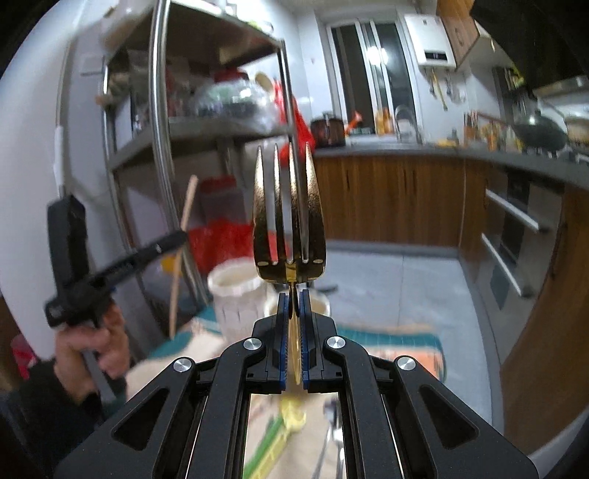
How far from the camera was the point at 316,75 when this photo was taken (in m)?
1.731

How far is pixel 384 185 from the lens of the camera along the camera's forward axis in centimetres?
142.8

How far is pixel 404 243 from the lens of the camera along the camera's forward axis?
5.004 ft

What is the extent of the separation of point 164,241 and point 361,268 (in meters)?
1.431

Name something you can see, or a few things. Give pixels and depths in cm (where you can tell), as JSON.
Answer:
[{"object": "chopstick", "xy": [176, 276]}, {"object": "patterned mat", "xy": [390, 338], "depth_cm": 30.6}, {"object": "gold fork", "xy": [291, 271], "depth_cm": 10.2}]

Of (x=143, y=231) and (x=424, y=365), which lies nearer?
(x=424, y=365)

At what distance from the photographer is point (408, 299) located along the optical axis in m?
1.122

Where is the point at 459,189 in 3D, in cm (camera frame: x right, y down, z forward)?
(109.7, -36.1, 118.8)

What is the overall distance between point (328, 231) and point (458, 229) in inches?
39.55

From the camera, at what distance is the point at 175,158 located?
0.738 meters

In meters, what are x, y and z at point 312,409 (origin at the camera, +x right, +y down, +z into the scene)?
(0.021, 0.201, 0.222)

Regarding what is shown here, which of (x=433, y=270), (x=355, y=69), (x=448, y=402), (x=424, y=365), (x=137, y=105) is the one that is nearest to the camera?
(x=448, y=402)

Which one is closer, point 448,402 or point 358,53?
point 448,402

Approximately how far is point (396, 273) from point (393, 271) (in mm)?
34

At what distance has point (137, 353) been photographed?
0.593 metres

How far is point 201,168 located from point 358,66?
1936 mm

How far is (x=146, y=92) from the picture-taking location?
1.174 feet

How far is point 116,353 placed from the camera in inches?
6.54
